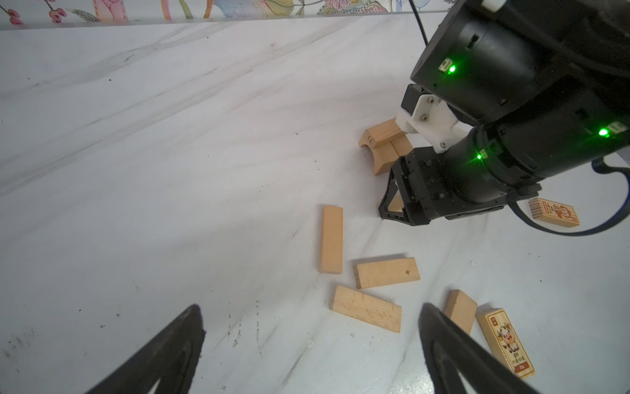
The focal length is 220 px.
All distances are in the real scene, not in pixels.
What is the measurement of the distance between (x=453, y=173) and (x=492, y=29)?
110 mm

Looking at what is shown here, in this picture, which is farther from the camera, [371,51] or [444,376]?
[371,51]

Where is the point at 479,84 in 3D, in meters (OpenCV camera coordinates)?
(0.100, -0.059, 0.131)

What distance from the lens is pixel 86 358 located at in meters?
0.199

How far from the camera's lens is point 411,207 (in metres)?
0.225

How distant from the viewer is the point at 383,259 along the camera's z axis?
0.919 ft

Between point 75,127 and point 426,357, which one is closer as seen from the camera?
point 426,357

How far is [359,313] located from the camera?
0.235 m

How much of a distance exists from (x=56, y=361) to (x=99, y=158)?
0.203 meters

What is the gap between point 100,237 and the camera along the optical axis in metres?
0.242

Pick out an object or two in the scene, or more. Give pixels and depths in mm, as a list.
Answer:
- tower (383,141): 306 mm

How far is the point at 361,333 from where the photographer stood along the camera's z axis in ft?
0.789

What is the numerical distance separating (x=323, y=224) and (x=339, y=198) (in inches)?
1.98

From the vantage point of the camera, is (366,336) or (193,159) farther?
(193,159)

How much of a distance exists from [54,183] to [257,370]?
0.304m

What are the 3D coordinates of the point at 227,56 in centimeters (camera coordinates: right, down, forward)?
(-15.0, -22.4, 39.2)

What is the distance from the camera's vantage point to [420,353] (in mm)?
241

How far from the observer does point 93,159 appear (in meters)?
0.277
